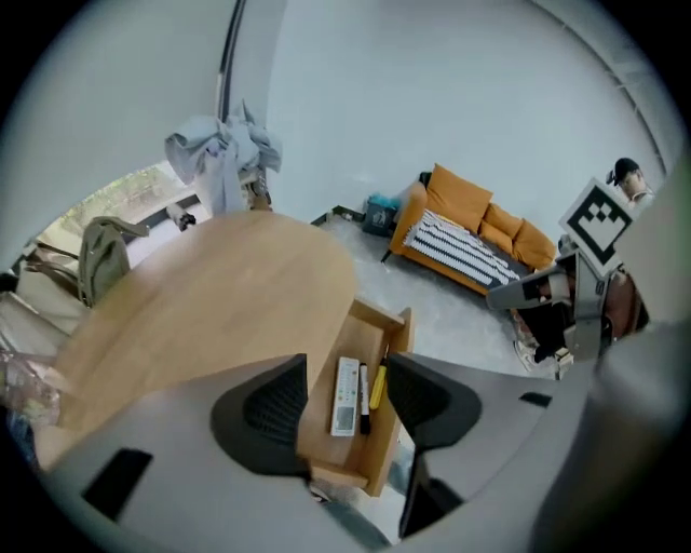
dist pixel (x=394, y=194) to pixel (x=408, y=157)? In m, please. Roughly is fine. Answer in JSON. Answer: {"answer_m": 0.3}
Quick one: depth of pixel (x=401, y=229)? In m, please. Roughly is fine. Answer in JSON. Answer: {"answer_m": 0.9}
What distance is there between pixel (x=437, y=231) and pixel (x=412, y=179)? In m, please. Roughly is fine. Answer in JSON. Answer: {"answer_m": 0.7}
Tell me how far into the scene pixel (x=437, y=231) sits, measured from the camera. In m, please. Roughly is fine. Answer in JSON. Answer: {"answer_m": 0.9}
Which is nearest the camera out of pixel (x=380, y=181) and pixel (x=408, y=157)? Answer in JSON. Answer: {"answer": "pixel (x=408, y=157)"}
